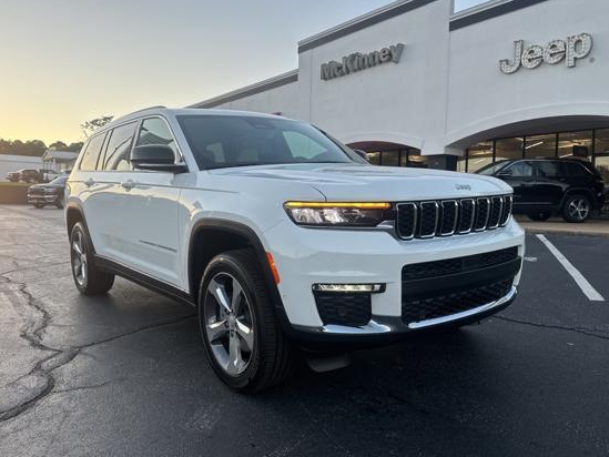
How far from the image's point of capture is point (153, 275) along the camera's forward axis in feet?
13.4

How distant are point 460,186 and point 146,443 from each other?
2.29m

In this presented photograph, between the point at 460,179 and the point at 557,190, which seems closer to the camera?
the point at 460,179

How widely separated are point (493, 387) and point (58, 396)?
278cm

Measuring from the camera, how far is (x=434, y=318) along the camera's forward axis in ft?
9.20

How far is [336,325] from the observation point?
260 cm

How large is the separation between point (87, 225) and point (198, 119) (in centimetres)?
224

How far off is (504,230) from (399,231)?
113cm

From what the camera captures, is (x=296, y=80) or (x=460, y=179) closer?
(x=460, y=179)

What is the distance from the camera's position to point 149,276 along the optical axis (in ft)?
13.6

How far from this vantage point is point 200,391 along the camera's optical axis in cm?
321

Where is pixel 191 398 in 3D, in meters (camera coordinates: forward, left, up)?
(3.10, 0.71, -1.06)

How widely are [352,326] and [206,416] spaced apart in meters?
1.03

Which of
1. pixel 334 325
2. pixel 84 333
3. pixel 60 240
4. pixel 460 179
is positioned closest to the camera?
pixel 334 325

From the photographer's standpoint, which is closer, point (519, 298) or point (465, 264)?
point (465, 264)

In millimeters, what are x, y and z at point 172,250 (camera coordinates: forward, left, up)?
(3733, 994, -162)

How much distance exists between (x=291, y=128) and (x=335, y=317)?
2412 mm

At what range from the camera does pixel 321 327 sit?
2581 mm

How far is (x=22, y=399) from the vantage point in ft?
10.3

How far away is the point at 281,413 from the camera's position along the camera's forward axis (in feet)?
9.52

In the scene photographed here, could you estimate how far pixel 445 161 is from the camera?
1728cm

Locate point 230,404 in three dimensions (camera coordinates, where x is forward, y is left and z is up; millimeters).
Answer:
(3017, 451, -1066)

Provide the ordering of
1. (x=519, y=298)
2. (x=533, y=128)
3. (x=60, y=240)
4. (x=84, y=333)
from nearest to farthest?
(x=84, y=333)
(x=519, y=298)
(x=60, y=240)
(x=533, y=128)
